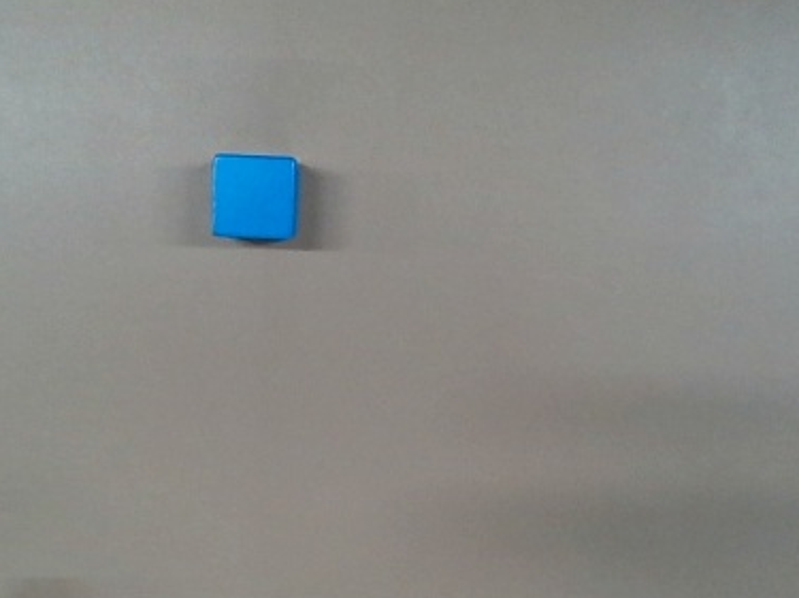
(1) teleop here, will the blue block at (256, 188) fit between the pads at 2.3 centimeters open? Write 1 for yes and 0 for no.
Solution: 0
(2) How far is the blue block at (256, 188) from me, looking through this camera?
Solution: About 49.0 centimeters from the camera.
